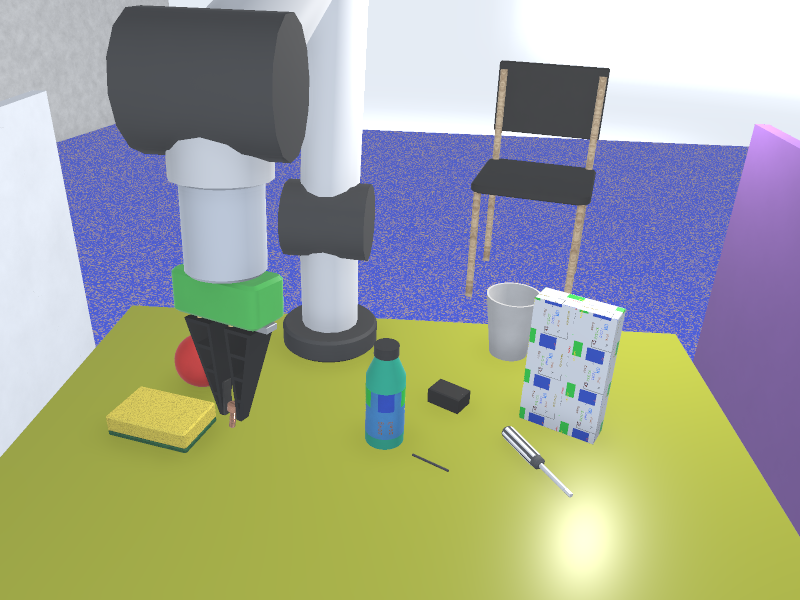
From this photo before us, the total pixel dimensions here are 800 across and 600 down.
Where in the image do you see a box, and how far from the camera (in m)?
[570,363], 0.835 m

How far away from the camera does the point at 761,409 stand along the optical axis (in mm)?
920

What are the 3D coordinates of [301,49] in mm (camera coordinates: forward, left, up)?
(537, 76, 194)

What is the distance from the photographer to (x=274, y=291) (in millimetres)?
568

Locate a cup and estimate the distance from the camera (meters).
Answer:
(510,319), 0.990 meters

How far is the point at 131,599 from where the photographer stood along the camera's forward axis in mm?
638

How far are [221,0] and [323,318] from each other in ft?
1.742

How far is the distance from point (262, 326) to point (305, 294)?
1.470 feet

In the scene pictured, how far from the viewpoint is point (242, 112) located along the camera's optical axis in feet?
1.572

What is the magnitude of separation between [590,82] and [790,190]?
6.339ft

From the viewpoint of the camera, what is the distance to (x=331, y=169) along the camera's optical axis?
929mm

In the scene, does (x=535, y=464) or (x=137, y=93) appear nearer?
(x=137, y=93)

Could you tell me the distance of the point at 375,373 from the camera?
801 millimetres

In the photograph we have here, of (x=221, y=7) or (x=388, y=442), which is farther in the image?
(x=388, y=442)

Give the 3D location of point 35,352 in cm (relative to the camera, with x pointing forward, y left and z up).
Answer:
(101.9, 53.6, -7.7)

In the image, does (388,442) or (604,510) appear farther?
(388,442)

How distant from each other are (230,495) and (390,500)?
0.577 feet

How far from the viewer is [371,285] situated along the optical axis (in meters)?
2.830

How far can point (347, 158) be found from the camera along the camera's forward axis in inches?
36.75
